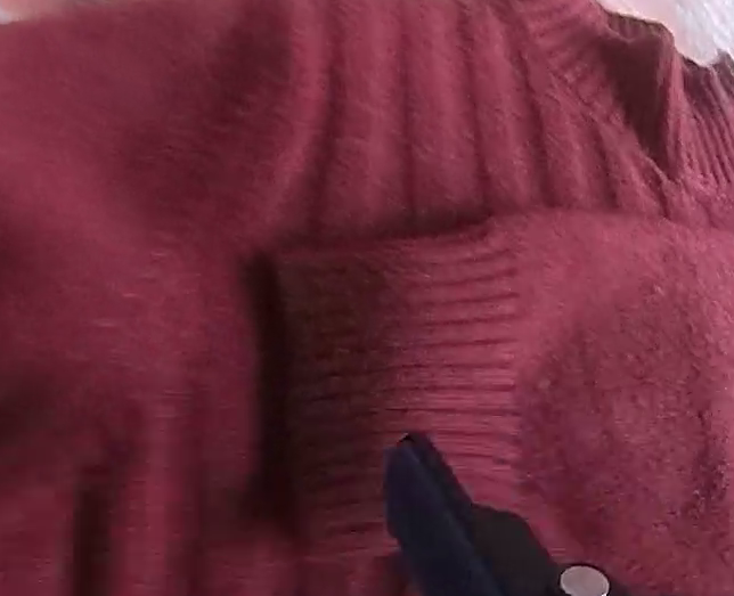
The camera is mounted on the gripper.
[request] How far away does point (569, 155) sit from the point where this was shot?
[reply] around 234 millimeters
[request] Need the farther of point (704, 272) and point (114, 409) from the camera.
[reply] point (704, 272)
[request] Looking at this photo, is point (476, 176) or point (285, 508) farther from where the picture was taken?
[reply] point (476, 176)
[request] whats closer to the camera point (643, 543) or point (219, 467)
[reply] point (219, 467)
